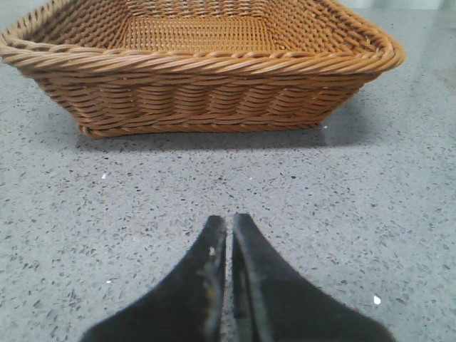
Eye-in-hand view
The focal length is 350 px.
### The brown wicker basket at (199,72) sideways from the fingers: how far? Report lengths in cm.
1.3cm to the left, roughly.

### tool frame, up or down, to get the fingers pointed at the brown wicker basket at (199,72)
Move up.

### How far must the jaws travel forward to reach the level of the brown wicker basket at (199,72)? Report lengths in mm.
About 91mm.

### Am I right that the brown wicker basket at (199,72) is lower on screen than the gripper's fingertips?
No.

